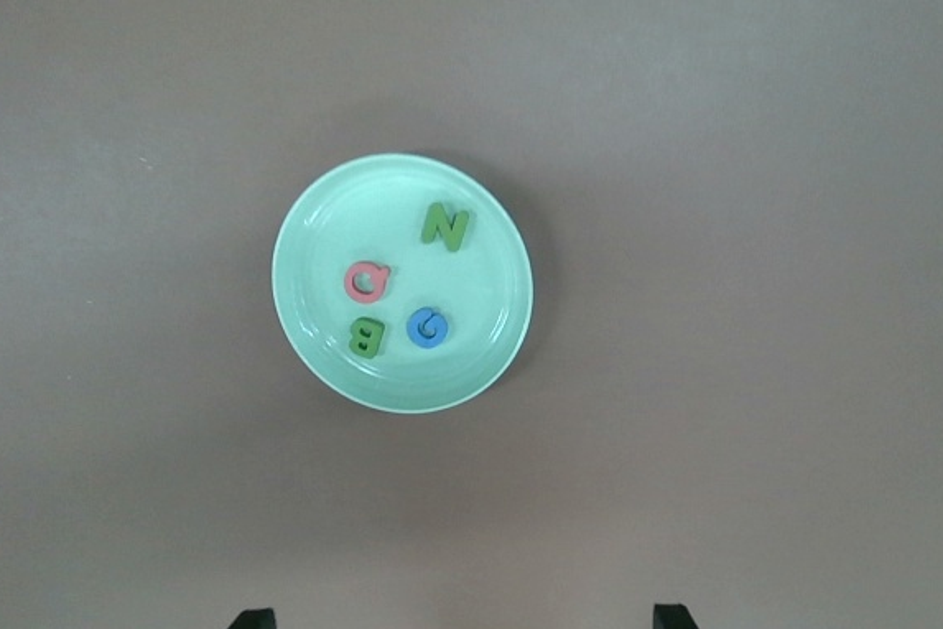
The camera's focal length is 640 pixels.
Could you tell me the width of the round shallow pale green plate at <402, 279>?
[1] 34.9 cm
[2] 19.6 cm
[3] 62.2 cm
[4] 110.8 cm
2

